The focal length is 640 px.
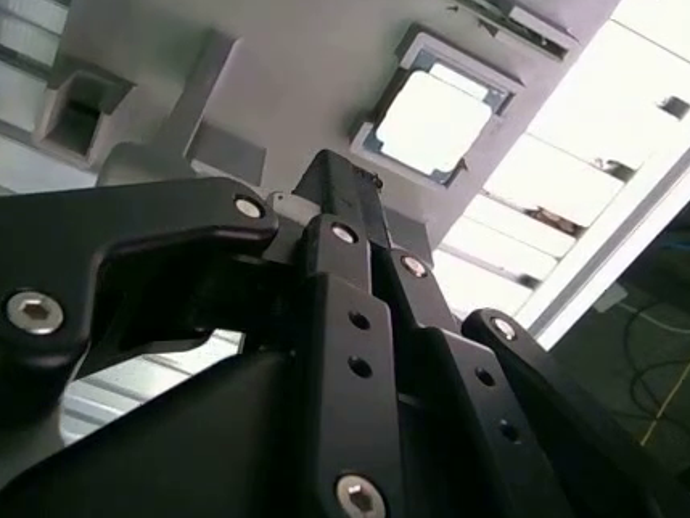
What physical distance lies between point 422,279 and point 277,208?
0.110 ft

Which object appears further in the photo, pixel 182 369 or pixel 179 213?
pixel 182 369

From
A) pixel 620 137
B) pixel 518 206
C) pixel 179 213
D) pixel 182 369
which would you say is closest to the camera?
pixel 179 213

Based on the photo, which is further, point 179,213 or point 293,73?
point 293,73

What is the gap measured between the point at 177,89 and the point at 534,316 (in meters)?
0.24

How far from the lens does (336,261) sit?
11.4 cm

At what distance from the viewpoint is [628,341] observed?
1.49 m

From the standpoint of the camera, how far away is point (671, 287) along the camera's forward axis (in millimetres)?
1380

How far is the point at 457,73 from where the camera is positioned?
0.935 ft

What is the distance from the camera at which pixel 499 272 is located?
1.232ft

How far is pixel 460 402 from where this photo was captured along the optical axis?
0.09 metres

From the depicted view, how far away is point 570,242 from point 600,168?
4.6 cm

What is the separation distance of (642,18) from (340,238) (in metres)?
0.24

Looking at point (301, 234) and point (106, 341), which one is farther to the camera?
point (301, 234)

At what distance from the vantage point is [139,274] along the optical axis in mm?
96

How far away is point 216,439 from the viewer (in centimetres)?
7.4

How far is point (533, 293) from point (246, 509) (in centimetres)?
33.8

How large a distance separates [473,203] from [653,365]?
54.52 inches

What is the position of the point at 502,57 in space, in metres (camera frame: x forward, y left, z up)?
(0.293, -0.072, 0.093)

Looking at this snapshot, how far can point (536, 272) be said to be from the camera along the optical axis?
37.5cm

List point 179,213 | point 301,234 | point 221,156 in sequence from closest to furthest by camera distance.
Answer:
point 179,213, point 301,234, point 221,156

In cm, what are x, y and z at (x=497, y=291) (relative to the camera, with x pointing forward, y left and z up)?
(38.2, -8.9, -1.9)

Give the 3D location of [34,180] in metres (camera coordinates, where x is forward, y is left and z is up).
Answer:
(0.330, 0.168, 0.042)
